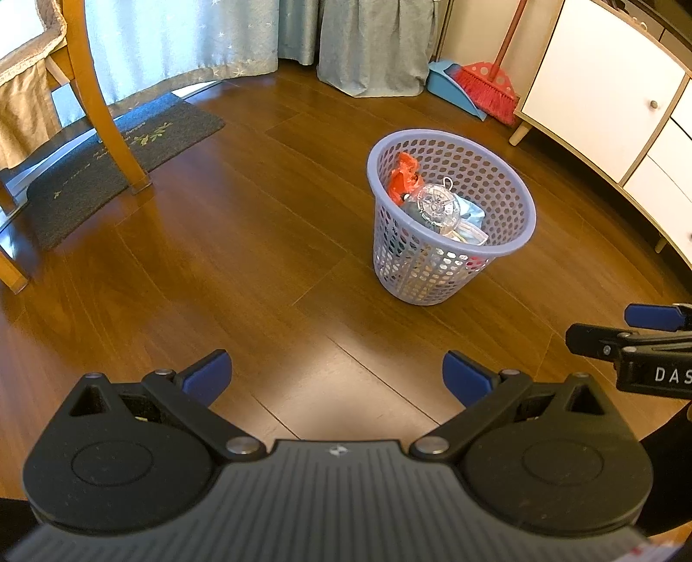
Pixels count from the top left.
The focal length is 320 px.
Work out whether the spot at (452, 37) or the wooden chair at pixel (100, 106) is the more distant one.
The spot at (452, 37).
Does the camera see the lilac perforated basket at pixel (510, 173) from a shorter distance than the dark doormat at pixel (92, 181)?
Yep.
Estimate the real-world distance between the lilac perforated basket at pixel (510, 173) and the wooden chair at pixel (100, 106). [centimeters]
68.9 centimeters.
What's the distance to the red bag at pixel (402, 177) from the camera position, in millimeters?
423 millimeters.
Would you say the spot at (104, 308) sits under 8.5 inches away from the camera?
Nope.
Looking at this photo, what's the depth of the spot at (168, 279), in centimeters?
49.6 centimeters.
